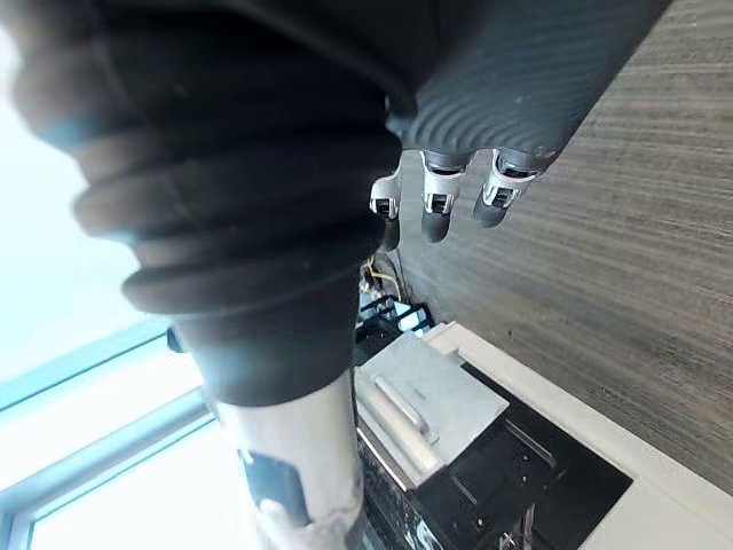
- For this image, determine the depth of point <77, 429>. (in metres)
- The distance from the camera to point <77, 429> comes out to 1.368 meters.
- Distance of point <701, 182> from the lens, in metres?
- Point <701, 182> sits 0.512 meters from the camera.
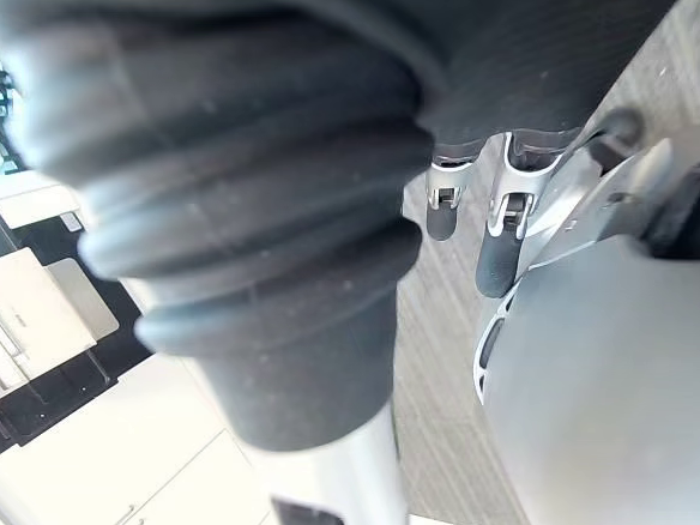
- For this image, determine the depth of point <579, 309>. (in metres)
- The distance from the camera to point <579, 309> comes out to 0.124 meters.
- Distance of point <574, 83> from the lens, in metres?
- Point <574, 83> sits 0.081 meters from the camera.
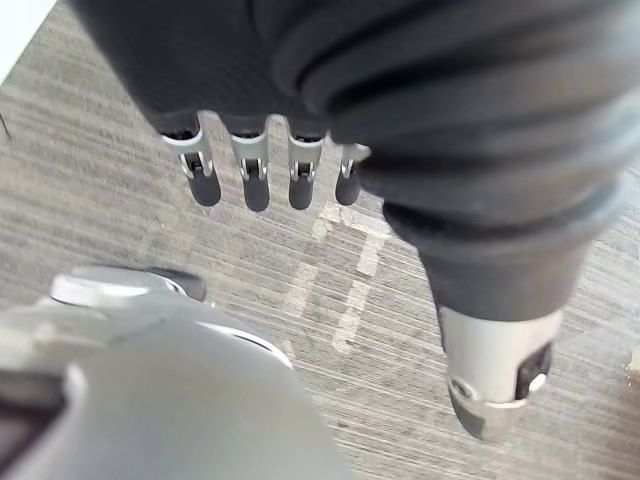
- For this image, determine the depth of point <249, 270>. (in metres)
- The distance from the camera to point <249, 270> comes out to 0.470 meters.
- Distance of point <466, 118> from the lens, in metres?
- Point <466, 118> sits 0.044 meters from the camera.
